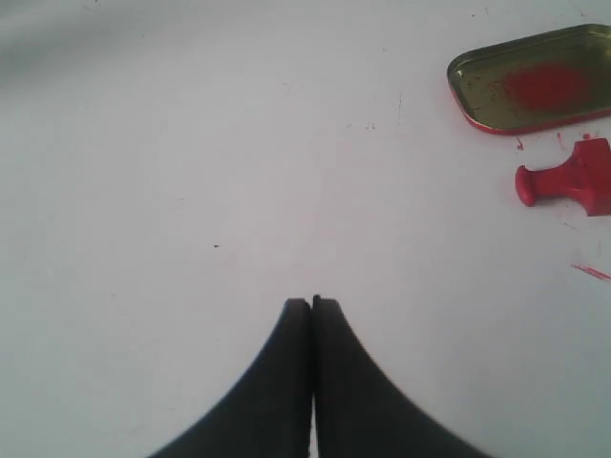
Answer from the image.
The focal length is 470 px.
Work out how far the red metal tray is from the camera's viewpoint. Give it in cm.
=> 34.2 cm
